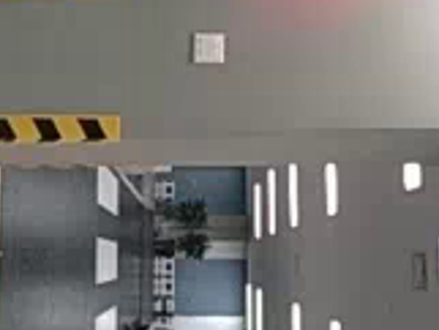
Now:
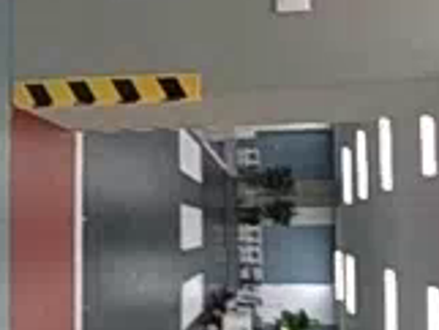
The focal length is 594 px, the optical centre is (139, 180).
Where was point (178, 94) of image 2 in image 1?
[98, 135]
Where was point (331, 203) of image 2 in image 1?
[242, 237]
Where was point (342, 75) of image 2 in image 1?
[252, 124]
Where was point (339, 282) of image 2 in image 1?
[249, 314]
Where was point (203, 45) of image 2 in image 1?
[123, 89]
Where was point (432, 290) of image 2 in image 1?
[334, 324]
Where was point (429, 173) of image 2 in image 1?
[332, 212]
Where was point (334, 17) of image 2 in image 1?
[245, 71]
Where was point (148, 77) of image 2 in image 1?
[69, 117]
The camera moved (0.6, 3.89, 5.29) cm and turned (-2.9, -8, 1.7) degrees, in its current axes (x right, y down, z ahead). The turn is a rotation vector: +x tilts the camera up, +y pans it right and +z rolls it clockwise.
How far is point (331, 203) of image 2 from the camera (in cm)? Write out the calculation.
Same point in image 1: (242, 237)
Lens distortion: small
With the camera's turn undone = (242, 237) rotated by (2.9, 8, -1.7) degrees = (331, 204)
Disparity in y = 204 - 203 = 1 px, too small to triangulate
Depth ≈ 844.7 cm
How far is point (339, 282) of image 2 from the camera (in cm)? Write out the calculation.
Same point in image 1: (249, 314)
Lens distortion: small
With the camera's turn undone = (249, 314) rotated by (2.9, 8, -1.7) degrees = (340, 282)
Disparity in x = 340 - 339 = 1 px, too small to triangulate
Depth ≈ 818.2 cm
